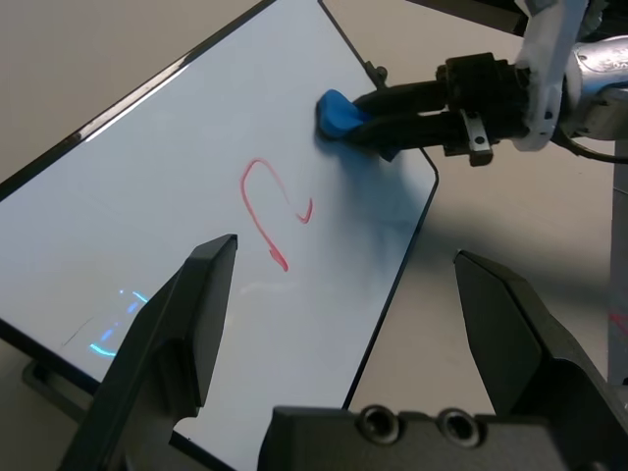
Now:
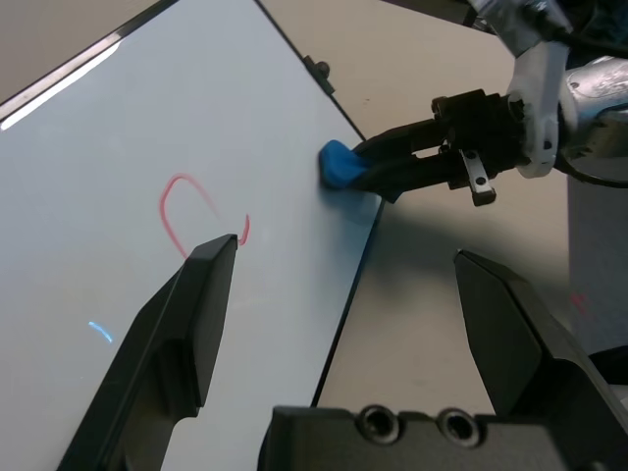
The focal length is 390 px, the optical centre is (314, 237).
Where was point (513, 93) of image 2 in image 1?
moved
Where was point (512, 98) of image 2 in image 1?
moved
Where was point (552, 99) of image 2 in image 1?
moved
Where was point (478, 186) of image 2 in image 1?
moved
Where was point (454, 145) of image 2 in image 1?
moved
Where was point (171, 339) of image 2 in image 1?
on the gripper
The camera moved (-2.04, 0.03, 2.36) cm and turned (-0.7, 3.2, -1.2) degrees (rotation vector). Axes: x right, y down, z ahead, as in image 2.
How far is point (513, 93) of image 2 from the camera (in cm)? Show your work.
Match in image 1: it moved, so can't triangulate
Depth by eye: about 25.2 cm
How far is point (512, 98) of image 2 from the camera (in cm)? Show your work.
Match in image 1: it moved, so can't triangulate
Depth by eye: about 25.3 cm
